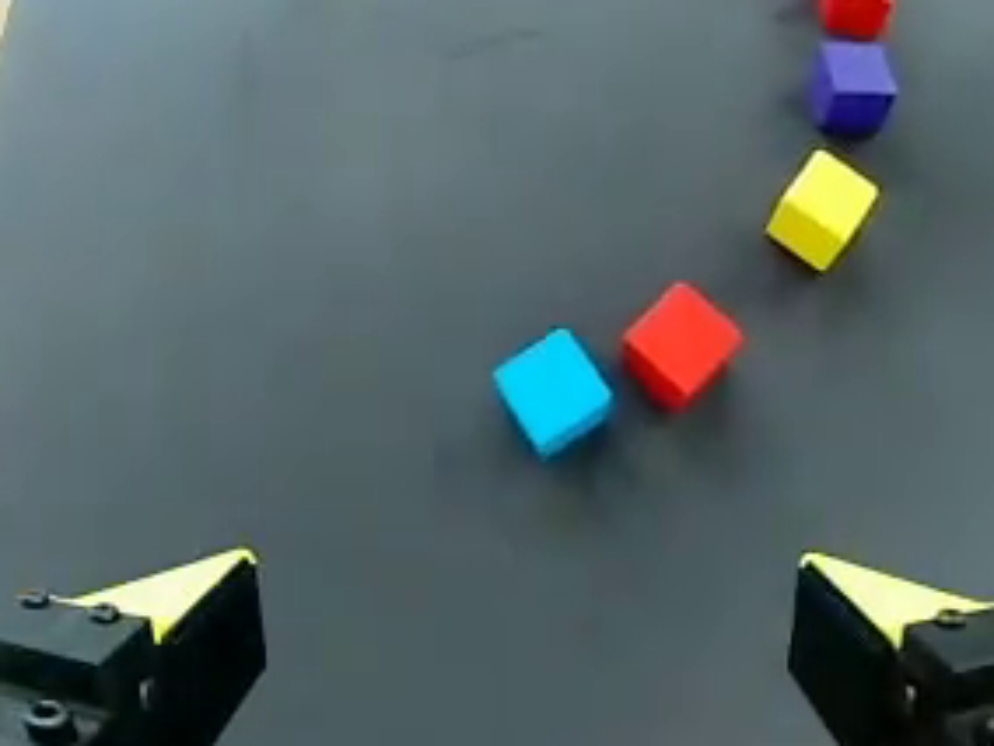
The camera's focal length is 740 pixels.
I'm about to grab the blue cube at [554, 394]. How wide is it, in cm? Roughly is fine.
3 cm.

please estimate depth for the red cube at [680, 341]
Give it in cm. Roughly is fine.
25 cm.

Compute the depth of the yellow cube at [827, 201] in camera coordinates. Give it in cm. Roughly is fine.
26 cm.

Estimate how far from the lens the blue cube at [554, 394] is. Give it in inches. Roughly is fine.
10 in.

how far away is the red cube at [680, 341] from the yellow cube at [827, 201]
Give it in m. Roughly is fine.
0.08 m.

